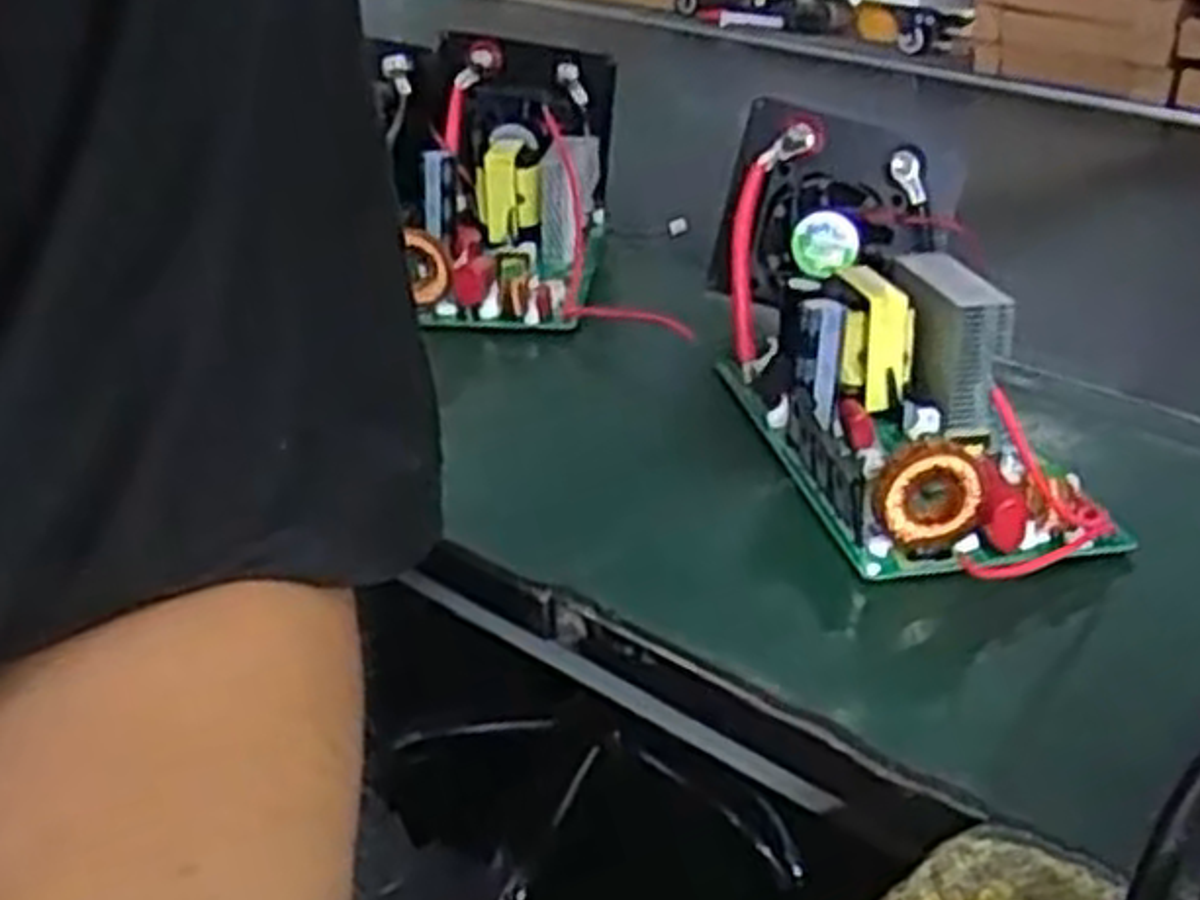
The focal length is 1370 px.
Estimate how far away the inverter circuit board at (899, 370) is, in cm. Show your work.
Edge pixels: (755, 105), (1042, 572)
Physical size ≈ 20.6 cm
Apparent size = √((1042 - 755)² + (572 - 105)²) = 548 px
Depth = focal length · physical size / apparent size = 1370 · 20.6 / 548 = 51.5 cm
